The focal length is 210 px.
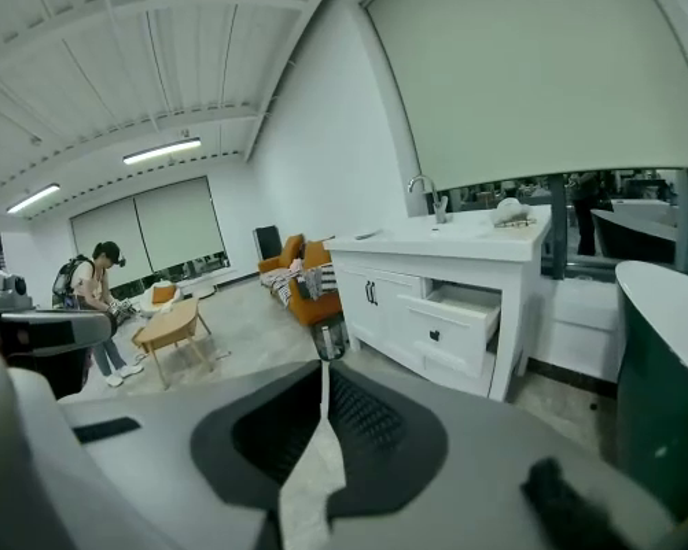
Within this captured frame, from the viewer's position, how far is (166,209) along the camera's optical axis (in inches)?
136.09

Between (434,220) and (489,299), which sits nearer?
(489,299)

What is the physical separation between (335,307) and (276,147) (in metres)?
2.51

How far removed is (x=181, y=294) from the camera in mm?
3440

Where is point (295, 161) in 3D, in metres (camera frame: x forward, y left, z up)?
(2.270, 0.572, 1.394)

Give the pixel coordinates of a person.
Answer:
(95, 301)

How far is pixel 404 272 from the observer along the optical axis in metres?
0.81

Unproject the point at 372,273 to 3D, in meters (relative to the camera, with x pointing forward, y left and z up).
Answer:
(0.982, -0.137, 0.006)

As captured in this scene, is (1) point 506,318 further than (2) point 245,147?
No

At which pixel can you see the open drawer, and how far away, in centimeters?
(466, 323), 50.5 centimeters

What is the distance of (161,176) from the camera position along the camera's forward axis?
320.8 cm

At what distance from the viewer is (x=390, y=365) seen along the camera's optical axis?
4.075ft

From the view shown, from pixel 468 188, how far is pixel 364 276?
84.6 cm

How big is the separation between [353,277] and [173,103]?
10.315 ft

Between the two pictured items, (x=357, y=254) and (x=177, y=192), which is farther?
(x=177, y=192)

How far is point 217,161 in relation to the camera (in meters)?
3.75

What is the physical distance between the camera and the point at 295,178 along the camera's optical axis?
2.44 meters

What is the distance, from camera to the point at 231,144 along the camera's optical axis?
3.43m

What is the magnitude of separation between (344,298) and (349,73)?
1630 millimetres
